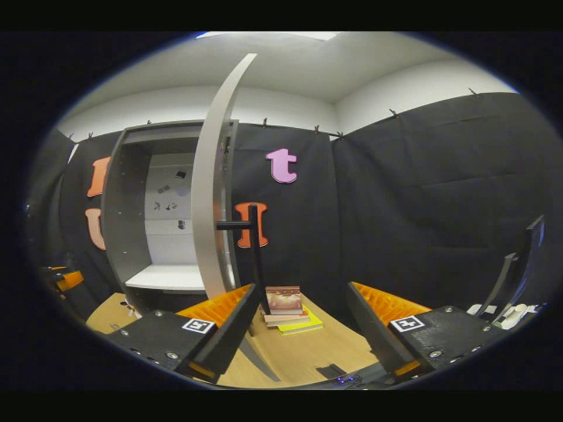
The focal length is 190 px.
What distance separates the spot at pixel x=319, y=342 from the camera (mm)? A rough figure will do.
180 millimeters.
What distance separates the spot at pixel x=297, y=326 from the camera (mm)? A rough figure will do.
209 millimeters.
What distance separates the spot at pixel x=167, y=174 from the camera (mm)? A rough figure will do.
247 millimeters.
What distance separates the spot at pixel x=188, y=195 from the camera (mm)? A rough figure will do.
261 millimeters.
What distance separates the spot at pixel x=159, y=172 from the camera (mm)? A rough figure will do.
243 millimeters.
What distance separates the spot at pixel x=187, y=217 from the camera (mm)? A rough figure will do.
263 millimeters.
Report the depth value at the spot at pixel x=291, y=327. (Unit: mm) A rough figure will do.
207 millimeters.
